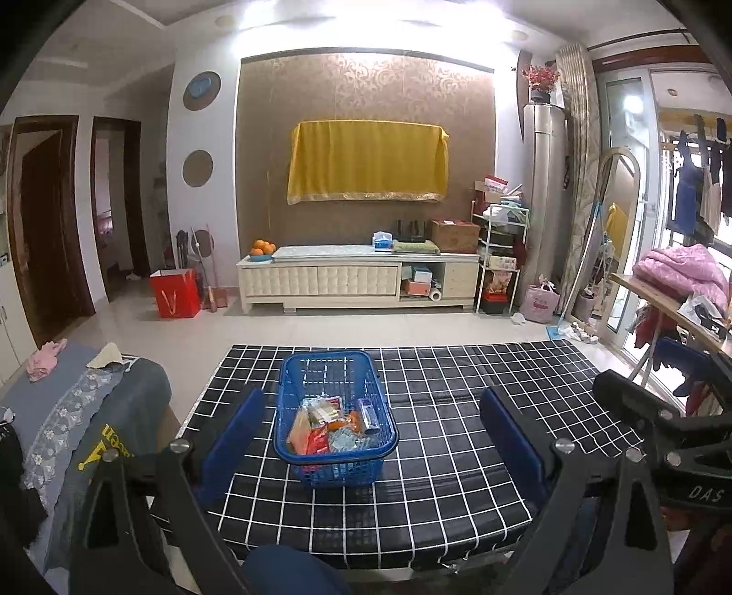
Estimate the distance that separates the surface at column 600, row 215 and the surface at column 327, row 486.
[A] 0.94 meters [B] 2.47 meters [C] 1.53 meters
[B] 2.47 meters
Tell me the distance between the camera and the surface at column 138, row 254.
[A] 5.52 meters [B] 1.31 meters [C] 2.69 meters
[C] 2.69 meters
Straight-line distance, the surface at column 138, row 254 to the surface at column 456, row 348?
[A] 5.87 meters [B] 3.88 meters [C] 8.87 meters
[B] 3.88 meters
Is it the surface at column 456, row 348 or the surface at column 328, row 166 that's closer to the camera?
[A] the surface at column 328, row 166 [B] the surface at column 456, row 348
[B] the surface at column 456, row 348
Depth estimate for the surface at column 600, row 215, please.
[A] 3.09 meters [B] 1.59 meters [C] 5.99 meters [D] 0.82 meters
[B] 1.59 meters
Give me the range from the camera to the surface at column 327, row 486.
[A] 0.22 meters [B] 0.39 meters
[B] 0.39 meters
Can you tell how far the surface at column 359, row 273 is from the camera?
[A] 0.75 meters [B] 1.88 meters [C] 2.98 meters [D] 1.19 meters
[B] 1.88 meters
